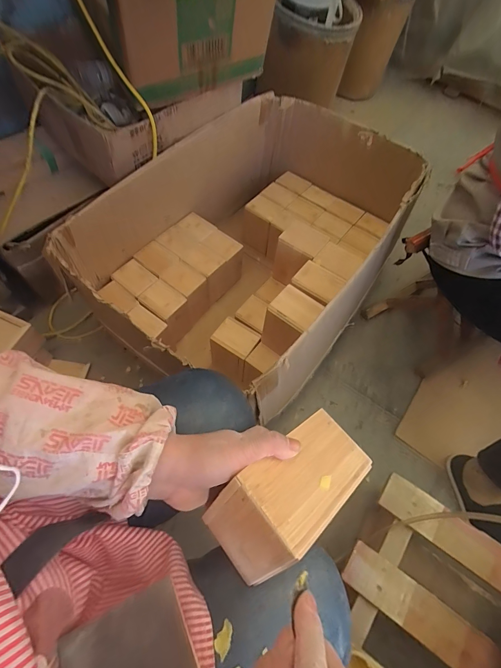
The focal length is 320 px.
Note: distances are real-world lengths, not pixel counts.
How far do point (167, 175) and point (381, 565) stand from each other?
966 mm

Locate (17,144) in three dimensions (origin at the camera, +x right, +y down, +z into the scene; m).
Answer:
(-0.538, -0.437, 0.750)

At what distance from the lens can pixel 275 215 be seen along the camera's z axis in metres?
1.011

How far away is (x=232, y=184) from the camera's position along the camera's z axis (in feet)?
3.473

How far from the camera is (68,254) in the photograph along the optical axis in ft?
2.296

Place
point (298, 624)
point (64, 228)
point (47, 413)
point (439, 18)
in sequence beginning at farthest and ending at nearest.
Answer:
point (439, 18)
point (64, 228)
point (47, 413)
point (298, 624)

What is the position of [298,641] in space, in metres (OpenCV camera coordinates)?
(0.030, 0.193, 0.204)

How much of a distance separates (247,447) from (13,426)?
7.50 inches

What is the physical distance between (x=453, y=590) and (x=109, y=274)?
1059 mm

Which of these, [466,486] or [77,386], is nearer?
[77,386]

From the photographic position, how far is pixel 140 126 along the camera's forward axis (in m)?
0.687

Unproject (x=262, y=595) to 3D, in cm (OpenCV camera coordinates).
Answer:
(1.1, 24.6, 30.6)

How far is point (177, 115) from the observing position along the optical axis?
76.2cm

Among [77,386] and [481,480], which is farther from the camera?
[481,480]

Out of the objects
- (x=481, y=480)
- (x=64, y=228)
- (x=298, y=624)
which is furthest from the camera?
(x=481, y=480)

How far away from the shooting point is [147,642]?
27.5cm

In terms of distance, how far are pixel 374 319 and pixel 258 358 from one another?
455mm

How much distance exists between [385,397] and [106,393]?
796mm

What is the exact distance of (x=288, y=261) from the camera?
0.788m

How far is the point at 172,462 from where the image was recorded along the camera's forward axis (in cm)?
28.1

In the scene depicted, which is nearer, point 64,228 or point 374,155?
point 64,228

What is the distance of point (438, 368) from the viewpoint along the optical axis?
37.01 inches

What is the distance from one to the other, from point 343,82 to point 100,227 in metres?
1.518
